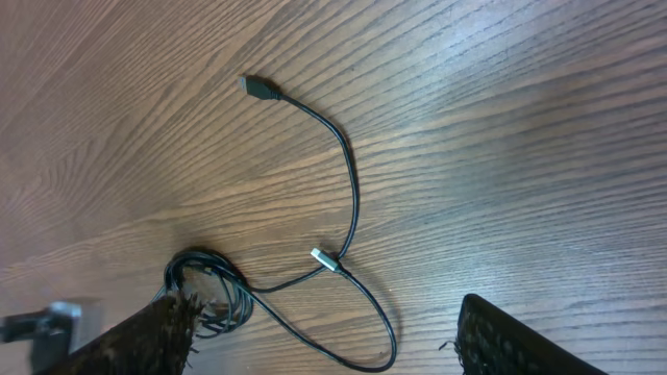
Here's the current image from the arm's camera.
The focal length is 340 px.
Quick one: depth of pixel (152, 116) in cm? Roughly 37.4 centimetres.
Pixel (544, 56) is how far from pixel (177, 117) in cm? Roughly 33.0 centimetres.
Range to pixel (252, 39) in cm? Roughly 28.7 centimetres.
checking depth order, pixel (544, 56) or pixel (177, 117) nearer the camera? Pixel (544, 56).
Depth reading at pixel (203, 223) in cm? Roughly 39.9 centimetres.
